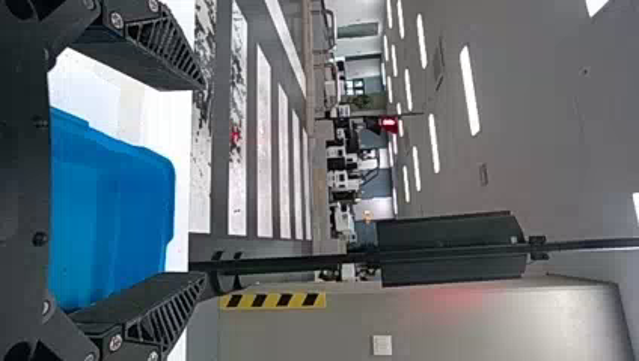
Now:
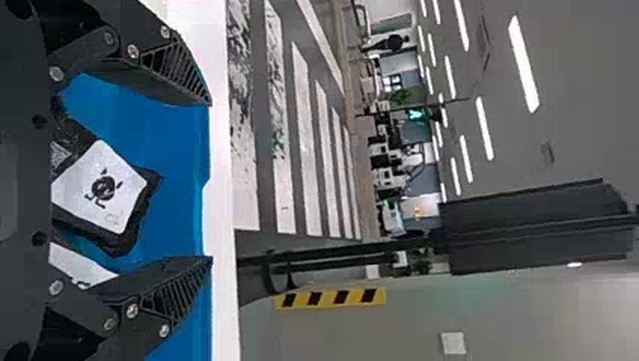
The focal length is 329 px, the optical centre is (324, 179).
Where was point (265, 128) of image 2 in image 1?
[224, 132]
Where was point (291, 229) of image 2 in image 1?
[242, 231]
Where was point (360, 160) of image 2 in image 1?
[317, 162]
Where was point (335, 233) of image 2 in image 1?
[285, 235]
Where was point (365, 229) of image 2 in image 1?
[316, 230]
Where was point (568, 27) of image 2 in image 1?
[507, 66]
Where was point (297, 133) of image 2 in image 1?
[255, 137]
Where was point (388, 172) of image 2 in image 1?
[343, 175]
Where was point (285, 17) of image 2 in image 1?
[252, 19]
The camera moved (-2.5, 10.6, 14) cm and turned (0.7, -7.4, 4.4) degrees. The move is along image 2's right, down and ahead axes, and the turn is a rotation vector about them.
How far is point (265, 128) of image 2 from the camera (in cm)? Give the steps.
In image 1: (224, 132)
Lens distortion: small
Corrected for the turn = (224, 132) rotated by (-0.7, 7.4, -4.4) degrees = (266, 143)
Parallax in y = 143 - 128 = 15 px
Pixels from centre = 143 - 179 = -36 px
Depth = (focal length * move down - pixels from centre * move ahead) / parallax = (329 * 10.6 - (-36) * 14) / 15 = (3487.4 - (-504)) / 15 = 3991.4 / 15 = 266.1 cm
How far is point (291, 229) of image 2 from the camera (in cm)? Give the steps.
In image 1: (242, 231)
Lens distortion: small
Corrected for the turn = (242, 231) rotated by (-0.7, 7.4, -4.4) degrees = (290, 238)
Parallax in y = 238 - 229 = 9 px, too small to triangulate
Depth ≈ 289.6 cm
